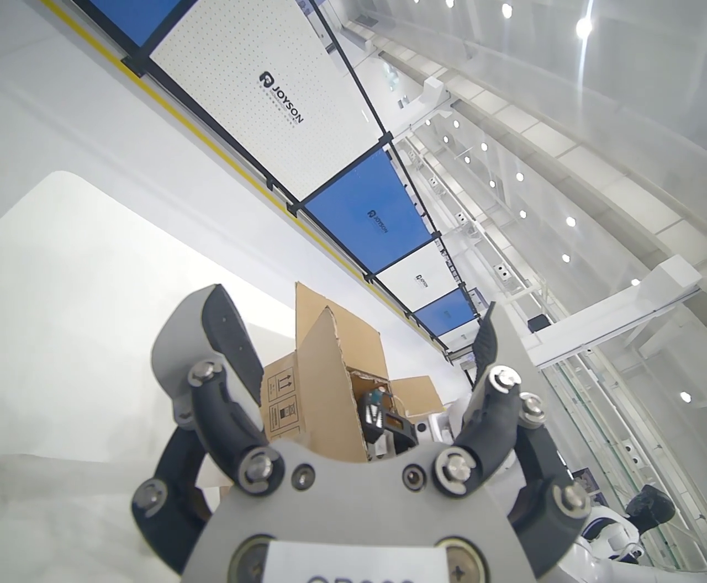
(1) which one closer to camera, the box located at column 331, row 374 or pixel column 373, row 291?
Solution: The box located at column 331, row 374.
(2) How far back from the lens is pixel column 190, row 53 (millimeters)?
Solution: 1571 mm.
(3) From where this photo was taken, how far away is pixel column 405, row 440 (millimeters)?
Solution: 396 mm.
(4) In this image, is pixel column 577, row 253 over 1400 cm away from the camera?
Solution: No.
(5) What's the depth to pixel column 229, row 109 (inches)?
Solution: 73.6 in.
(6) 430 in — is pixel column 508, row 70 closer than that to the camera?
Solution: Yes.
